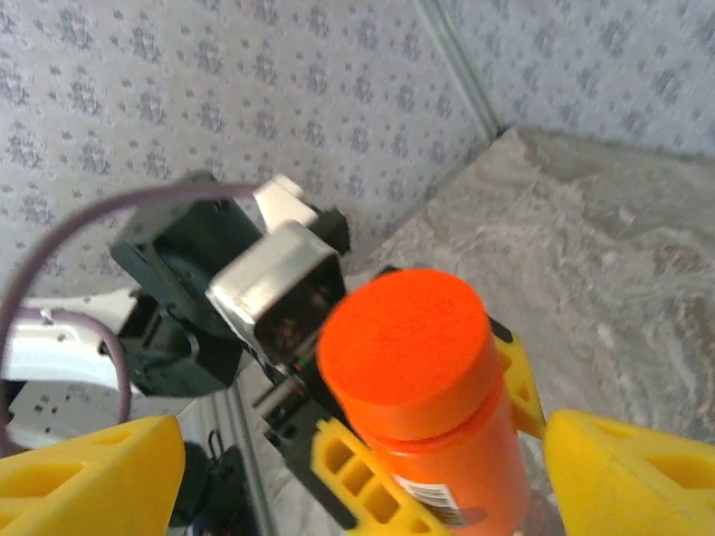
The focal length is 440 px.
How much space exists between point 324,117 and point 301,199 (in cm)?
63.6

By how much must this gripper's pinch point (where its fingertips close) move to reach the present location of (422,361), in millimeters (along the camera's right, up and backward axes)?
(16, 11, -21)

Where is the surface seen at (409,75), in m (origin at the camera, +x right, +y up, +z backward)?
(0.092, 0.354, -0.796)

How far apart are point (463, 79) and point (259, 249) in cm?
80.2

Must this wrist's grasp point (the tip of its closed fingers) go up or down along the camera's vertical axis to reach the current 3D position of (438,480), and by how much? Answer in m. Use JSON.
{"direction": "down", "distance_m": 0.029}

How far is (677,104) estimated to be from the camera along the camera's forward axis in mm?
527

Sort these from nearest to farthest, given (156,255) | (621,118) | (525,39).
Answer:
(156,255) < (621,118) < (525,39)

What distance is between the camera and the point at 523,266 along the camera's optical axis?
60.0cm

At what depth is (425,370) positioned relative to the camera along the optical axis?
4.42 inches

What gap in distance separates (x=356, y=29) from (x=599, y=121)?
415 mm

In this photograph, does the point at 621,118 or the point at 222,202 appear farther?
the point at 621,118

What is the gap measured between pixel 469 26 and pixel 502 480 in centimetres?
78.2

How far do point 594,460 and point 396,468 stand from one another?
7.2cm

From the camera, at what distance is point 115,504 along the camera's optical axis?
7.0cm

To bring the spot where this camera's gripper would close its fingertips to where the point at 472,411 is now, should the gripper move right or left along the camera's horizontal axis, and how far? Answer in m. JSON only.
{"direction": "right", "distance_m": 0.029}

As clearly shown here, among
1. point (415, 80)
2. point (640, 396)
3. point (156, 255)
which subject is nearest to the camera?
point (156, 255)

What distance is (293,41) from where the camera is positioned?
27.52 inches

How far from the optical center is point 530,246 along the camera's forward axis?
2.025ft

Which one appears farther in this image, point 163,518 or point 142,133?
point 142,133

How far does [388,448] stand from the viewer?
126mm

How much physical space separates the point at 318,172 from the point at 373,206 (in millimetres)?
135

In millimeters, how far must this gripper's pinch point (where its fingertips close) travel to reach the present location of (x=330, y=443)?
78

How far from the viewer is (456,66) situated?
2.670 feet

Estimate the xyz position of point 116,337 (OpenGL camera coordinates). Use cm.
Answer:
(-15.8, -4.5, -28.3)

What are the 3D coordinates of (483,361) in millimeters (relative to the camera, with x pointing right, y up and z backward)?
(33, -24, -114)

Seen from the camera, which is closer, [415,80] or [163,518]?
[163,518]

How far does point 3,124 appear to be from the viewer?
59.7 cm
